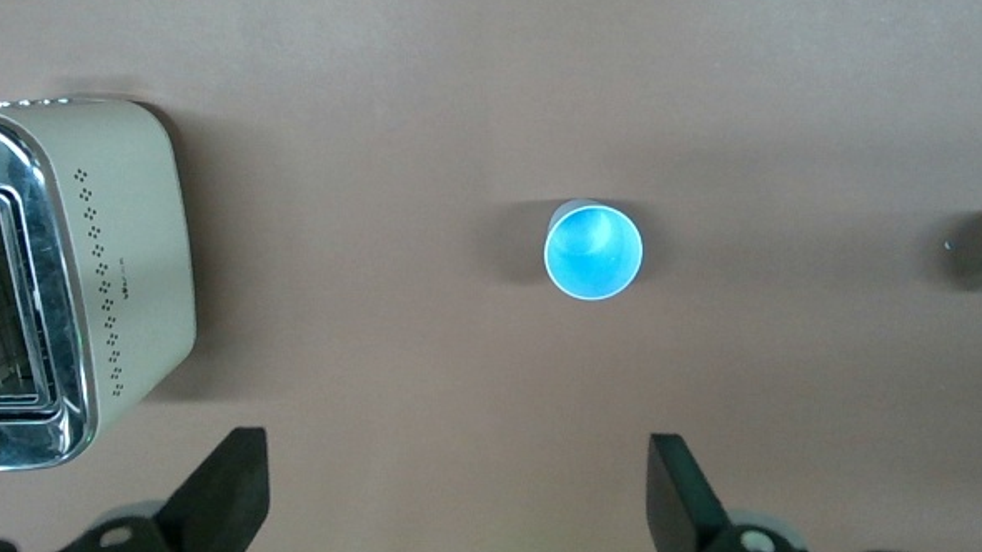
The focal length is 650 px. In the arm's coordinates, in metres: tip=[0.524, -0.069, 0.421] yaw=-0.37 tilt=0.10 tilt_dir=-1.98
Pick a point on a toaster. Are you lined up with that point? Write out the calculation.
Toaster: pixel (79, 288)
Spot straight below the gripper: (490, 203)
Error right in the picture ≈ -0.271 m
Error up in the picture ≈ -0.026 m
Picture right, in the arm's axes = (cos(yaw), sin(yaw)) = (cos(-0.37), sin(-0.37)) = (0.932, -0.362)
Picture up, in the arm's axes = (-sin(yaw), cos(yaw)) = (0.362, 0.932)
Move = error right × picture right + error up × picture up = -0.271 × (0.932, -0.362) + (-0.026) × (0.362, 0.932) = (-0.262, 0.074) m
New position = tip + move = (0.524, -0.069) + (-0.262, 0.074) = (0.262, 0.005) m
Length of the move = √((-0.262)² + 0.074²) = 0.272 m
Lined up (within 0.02 m)? 0.272 ≥ 0.02, so no
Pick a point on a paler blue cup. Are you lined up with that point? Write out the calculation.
Paler blue cup: pixel (591, 255)
Spot straight below the gripper: (490, 203)
Error right in the picture ≈ 0.089 m
Error up in the picture ≈ -0.045 m
Picture right, in the arm's axes = (cos(yaw), sin(yaw)) = (cos(-0.37), sin(-0.37)) = (0.932, -0.362)
Picture up, in the arm's axes = (-sin(yaw), cos(yaw)) = (0.362, 0.932)
Move = error right × picture right + error up × picture up = 0.089 × (0.932, -0.362) + (-0.045) × (0.362, 0.932) = (0.067, -0.074) m
New position = tip + move = (0.524, -0.069) + (0.067, -0.074) = (0.591, -0.143) m
Length of the move = √(0.067² + (-0.074)²) = 0.100 m
Lined up (within 0.02 m)? 0.100 ≥ 0.02, so no
